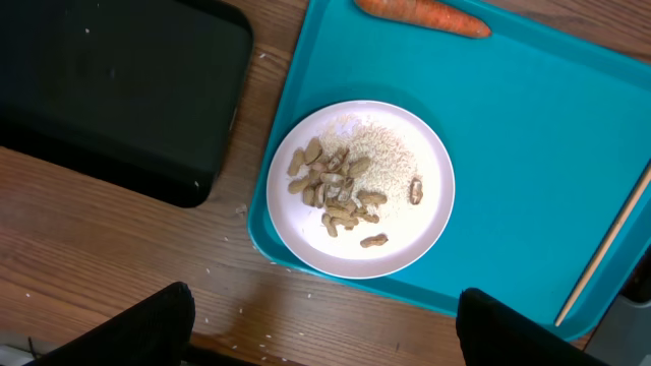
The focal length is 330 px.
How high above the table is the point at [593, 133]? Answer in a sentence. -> Its height is 0.0 cm.
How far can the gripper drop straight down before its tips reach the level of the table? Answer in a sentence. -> The drop is 25.3 cm.
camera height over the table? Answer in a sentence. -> The camera is at 33.5 cm.
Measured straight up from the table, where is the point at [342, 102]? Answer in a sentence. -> It's 1.8 cm up.
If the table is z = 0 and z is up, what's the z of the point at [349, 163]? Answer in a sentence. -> Its height is 1.6 cm.
